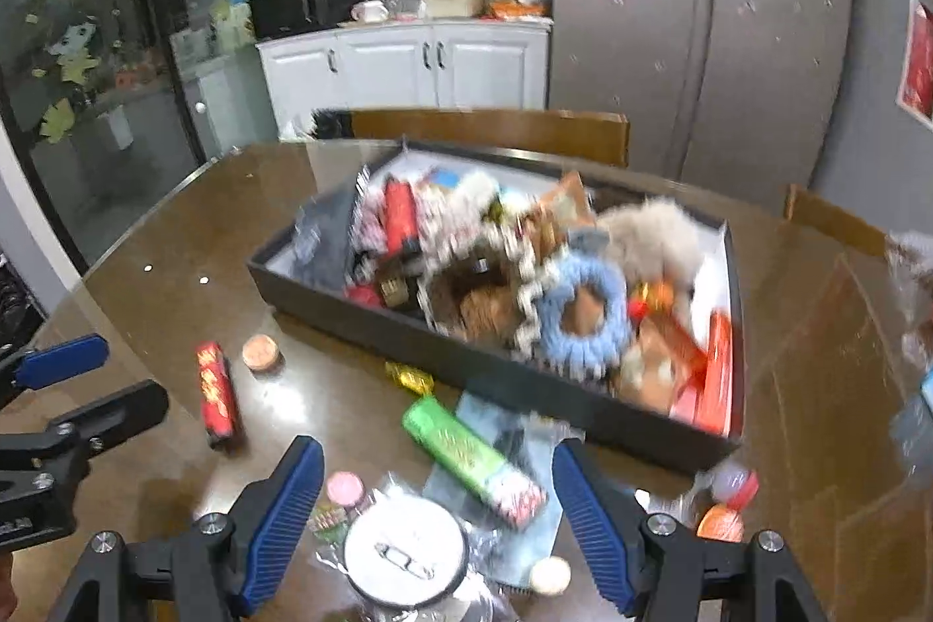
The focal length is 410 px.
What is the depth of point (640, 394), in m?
0.180
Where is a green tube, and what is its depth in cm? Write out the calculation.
Pixel: (469, 456)
Edge pixels: (456, 480), (487, 443)
Span in pixels = √((487 - 456)² + (480 - 443)²) = 48 px
True span ≈ 2.4 cm
Distance from the camera = focal length × true span / span in pixels = 410 × 2.4 / 48 = 20.5 cm
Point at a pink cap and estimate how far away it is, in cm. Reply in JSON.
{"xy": [344, 488], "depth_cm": 19.0}
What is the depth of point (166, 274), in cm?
33.3
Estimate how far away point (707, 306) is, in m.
0.251
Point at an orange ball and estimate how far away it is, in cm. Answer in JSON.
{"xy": [719, 524], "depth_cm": 14.5}
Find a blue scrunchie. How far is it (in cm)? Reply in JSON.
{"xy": [585, 317], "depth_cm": 20.1}
